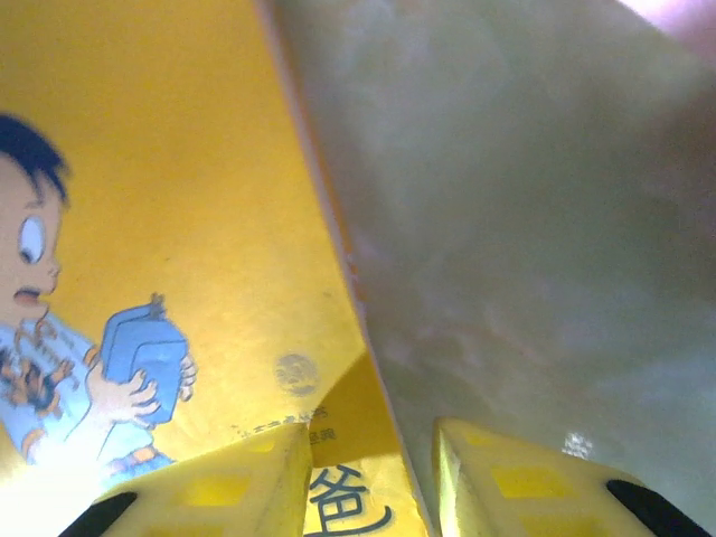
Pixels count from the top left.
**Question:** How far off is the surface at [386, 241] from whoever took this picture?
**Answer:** 9.1 centimetres

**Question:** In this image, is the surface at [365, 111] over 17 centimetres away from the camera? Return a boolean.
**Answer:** false

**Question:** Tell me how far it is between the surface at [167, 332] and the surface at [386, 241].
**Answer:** 5.4 centimetres

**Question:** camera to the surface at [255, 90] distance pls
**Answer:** 8.6 centimetres

